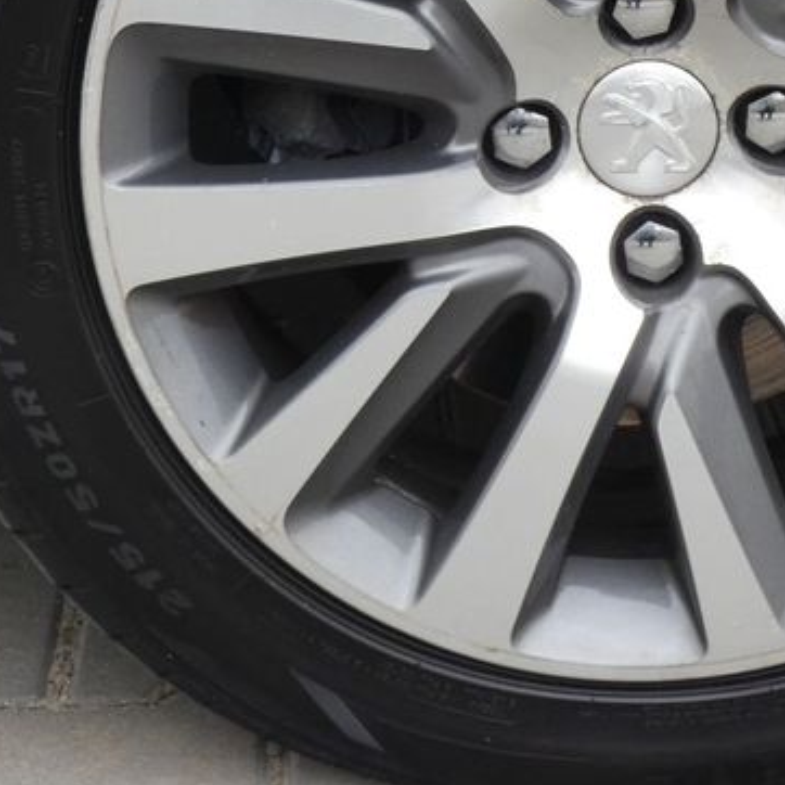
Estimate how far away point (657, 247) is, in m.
1.31
